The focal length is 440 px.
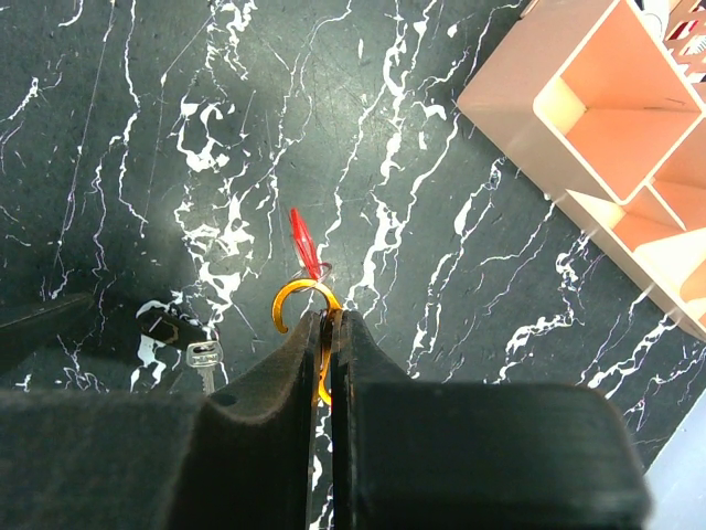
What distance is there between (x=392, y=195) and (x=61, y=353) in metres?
0.247

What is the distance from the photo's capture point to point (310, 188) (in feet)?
0.932

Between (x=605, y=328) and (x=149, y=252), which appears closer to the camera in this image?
(x=149, y=252)

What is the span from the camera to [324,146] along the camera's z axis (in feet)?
0.907

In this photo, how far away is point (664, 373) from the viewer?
1.391 feet

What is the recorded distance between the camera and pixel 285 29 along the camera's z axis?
9.76 inches

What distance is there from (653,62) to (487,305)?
19.2cm

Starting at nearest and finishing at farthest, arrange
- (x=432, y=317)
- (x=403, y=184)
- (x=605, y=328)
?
(x=403, y=184) → (x=432, y=317) → (x=605, y=328)

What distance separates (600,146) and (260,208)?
0.220 meters

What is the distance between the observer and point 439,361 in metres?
0.358

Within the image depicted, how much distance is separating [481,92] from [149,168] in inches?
8.07

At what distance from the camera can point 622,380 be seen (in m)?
0.414

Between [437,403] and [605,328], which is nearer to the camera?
[437,403]

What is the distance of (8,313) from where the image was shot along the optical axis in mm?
213

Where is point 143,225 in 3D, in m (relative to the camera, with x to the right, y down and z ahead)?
(-0.131, -0.027, 0.270)

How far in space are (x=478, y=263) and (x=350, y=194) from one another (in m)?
0.115

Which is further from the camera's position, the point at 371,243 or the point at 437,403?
the point at 371,243

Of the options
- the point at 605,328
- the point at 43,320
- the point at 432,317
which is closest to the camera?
the point at 43,320

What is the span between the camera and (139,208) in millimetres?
266

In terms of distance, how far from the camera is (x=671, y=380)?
0.430 m

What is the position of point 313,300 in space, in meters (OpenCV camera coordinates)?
(-0.029, 0.023, 0.313)

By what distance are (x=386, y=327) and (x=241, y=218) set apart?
0.448 ft

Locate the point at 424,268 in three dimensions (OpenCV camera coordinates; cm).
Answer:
(5.2, 0.0, 32.4)
